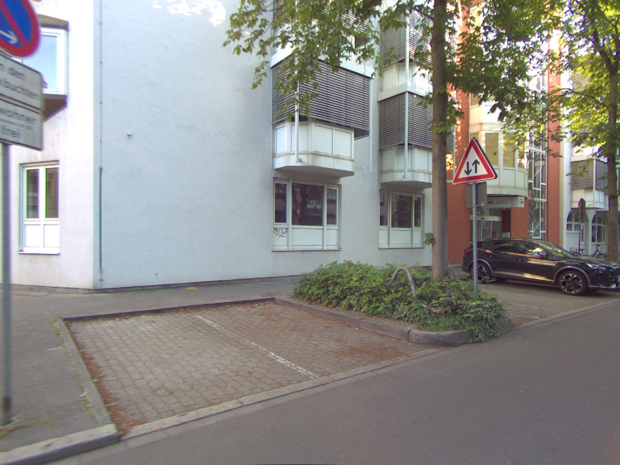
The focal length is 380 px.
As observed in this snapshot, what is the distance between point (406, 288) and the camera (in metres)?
6.79

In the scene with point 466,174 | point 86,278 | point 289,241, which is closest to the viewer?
point 466,174

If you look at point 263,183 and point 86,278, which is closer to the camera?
point 86,278

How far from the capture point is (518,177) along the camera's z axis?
18920 mm

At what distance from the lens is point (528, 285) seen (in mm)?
12008

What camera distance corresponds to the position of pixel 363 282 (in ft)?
23.4

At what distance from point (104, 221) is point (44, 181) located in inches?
166

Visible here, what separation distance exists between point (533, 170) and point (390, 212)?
11.6m

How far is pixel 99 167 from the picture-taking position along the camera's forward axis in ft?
28.1

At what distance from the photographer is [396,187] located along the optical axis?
49.5 ft

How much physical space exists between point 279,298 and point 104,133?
539cm

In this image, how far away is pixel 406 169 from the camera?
13761 millimetres

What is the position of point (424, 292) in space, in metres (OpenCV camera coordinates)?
(1.94, 0.98, 6.52)

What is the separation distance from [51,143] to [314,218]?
9.33 metres

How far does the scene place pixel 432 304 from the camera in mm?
6419

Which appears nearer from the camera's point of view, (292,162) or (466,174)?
(466,174)

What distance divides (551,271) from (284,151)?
8.59 m

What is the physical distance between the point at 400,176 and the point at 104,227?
9.66 meters

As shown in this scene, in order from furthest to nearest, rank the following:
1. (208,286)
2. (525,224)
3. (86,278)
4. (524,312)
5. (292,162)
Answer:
(525,224)
(292,162)
(208,286)
(86,278)
(524,312)

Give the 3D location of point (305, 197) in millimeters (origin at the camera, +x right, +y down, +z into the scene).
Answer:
(-194, -1435, 16044)

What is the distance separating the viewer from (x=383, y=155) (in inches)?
557

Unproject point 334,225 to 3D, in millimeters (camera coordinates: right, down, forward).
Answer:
(830, -227, 13084)

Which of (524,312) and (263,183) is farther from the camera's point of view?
(263,183)
